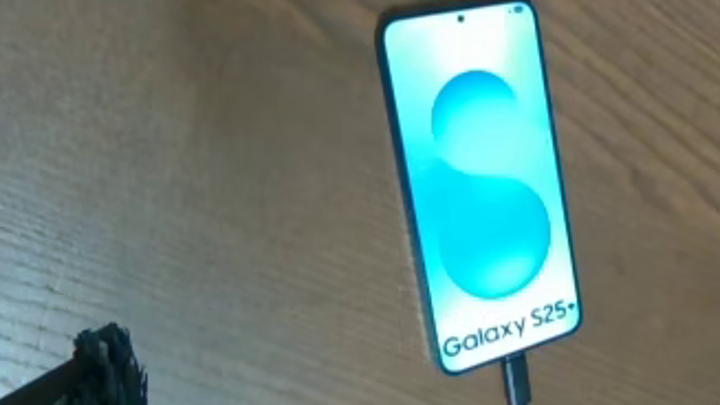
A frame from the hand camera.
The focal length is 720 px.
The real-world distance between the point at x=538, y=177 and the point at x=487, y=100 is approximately 0.043 metres.
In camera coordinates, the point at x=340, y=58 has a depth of 0.292 metres.
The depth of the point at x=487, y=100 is 0.304 metres.
